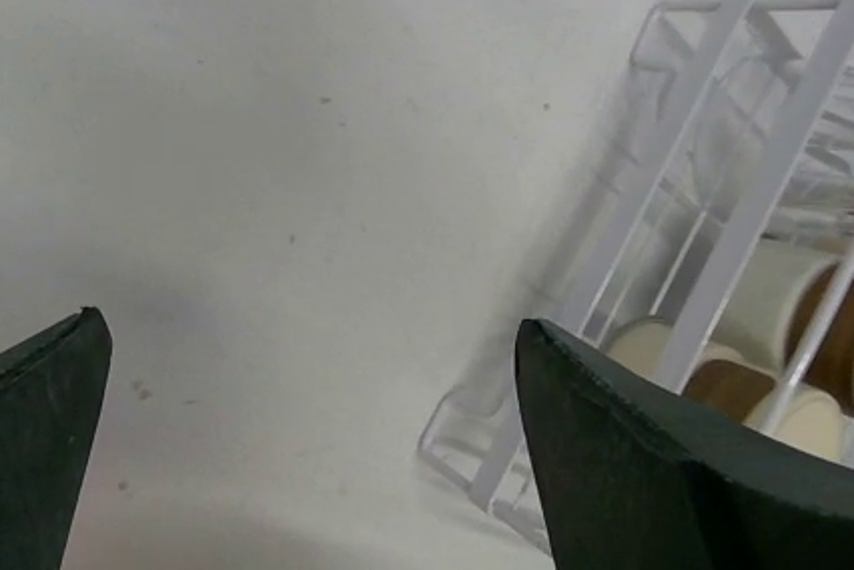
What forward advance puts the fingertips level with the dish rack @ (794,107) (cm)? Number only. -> 15.4
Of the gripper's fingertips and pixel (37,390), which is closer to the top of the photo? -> the gripper's fingertips
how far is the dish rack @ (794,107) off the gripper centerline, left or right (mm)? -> right by 182
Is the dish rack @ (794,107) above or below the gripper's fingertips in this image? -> above
